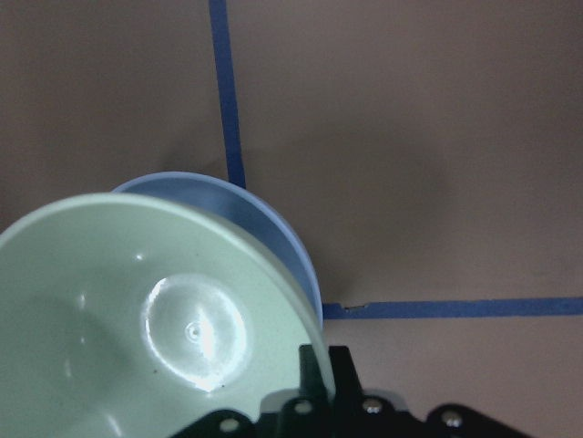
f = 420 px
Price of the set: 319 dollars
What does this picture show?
A robot gripper's view of a pale green bowl held above a blue bowl, on a brownish surface marked with blue lines.
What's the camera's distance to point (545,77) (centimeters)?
20.7
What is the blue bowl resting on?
The brownish surface.
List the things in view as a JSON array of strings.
["pale green bowl", "blue bowl", "black gripper", "blue lines", "brownish surface"]
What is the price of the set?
The set costs 319 dollars.
